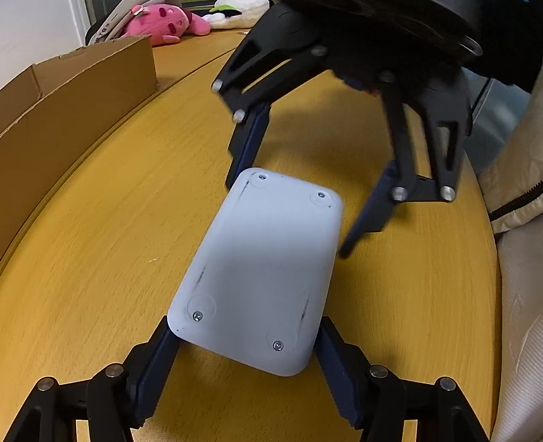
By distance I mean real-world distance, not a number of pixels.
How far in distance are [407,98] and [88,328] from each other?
8.22 inches

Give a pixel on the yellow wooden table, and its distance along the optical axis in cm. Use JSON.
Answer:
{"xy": [84, 258], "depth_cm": 13.4}

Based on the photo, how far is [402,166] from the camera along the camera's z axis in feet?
0.347

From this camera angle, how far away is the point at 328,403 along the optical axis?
0.101 metres

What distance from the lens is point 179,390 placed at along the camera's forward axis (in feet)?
0.322

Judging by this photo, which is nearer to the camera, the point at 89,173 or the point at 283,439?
the point at 283,439

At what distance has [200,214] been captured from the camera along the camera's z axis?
0.528ft

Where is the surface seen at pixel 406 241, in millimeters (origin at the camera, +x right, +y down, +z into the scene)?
(98, 12, 164)

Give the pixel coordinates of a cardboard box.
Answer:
(43, 126)

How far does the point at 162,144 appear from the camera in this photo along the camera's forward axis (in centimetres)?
20.3

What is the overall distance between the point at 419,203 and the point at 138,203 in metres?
0.222

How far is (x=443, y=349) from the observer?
120 mm

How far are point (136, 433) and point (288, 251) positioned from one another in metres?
0.122

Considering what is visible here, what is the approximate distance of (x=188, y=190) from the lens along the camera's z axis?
17.2 centimetres

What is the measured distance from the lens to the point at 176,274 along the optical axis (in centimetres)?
13.5

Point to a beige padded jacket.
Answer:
[538,279]

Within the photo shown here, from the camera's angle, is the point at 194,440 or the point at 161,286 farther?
the point at 161,286

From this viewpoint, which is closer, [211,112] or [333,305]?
[333,305]

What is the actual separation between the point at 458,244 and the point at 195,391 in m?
0.218

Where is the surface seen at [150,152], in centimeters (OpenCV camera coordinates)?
(-10.2, -6.2, 19.6)
